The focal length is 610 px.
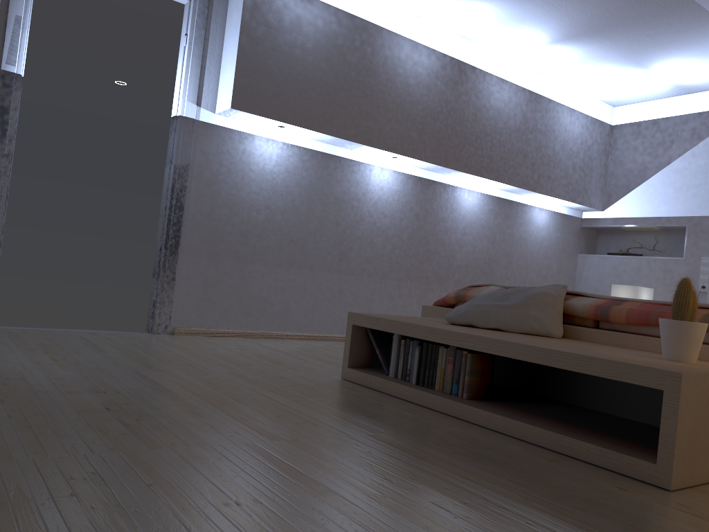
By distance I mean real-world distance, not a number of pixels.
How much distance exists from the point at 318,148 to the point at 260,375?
6.77 ft

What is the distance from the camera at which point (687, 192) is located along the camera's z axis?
526 centimetres

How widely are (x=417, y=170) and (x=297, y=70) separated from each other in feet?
4.39

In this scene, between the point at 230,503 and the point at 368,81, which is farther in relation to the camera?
the point at 368,81

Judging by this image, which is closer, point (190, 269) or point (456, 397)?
point (456, 397)

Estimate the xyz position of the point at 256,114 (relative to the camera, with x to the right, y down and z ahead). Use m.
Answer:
(-0.59, -0.91, 3.71)

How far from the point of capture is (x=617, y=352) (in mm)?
2063

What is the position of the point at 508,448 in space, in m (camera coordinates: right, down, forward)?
(0.46, 0.55, 1.84)

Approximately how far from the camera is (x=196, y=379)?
2.38 meters

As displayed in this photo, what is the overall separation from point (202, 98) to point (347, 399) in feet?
7.45

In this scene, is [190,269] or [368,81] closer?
[190,269]

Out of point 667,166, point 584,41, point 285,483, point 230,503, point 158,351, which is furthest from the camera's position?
point 667,166

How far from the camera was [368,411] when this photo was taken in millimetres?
2149

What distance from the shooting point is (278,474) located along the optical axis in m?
1.37

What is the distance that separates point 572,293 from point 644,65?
288 centimetres

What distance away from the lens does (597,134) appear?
5766 millimetres

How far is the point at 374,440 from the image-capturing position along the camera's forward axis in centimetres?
175

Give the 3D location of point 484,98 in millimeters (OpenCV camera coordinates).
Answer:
(1026, -1322, 4853)

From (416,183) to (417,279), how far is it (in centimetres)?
75

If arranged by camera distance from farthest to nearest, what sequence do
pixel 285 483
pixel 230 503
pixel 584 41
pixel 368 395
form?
pixel 584 41 → pixel 368 395 → pixel 285 483 → pixel 230 503

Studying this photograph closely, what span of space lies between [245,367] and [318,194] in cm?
176

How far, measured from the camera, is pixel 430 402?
2307mm

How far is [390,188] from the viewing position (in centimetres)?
463
